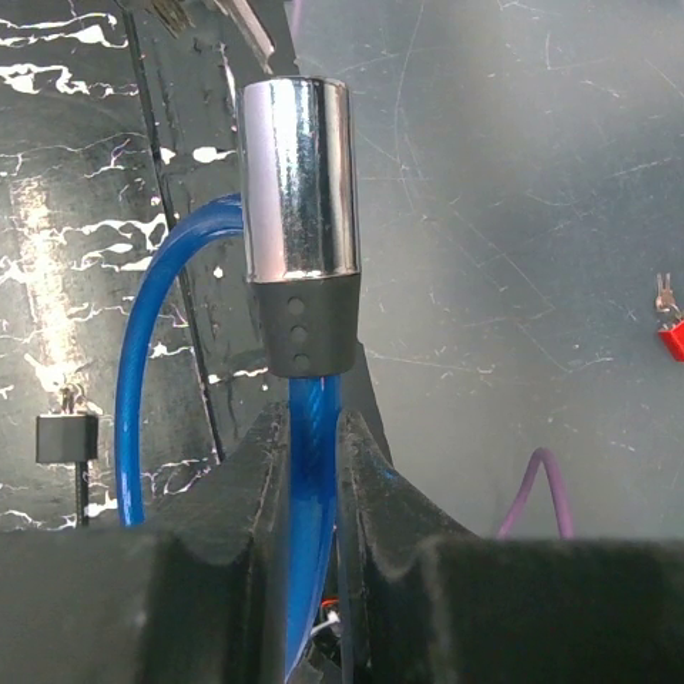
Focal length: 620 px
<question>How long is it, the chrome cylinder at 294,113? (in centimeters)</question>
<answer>approximately 3.9 cm</answer>
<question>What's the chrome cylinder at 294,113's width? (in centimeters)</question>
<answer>approximately 2.2 cm</answer>
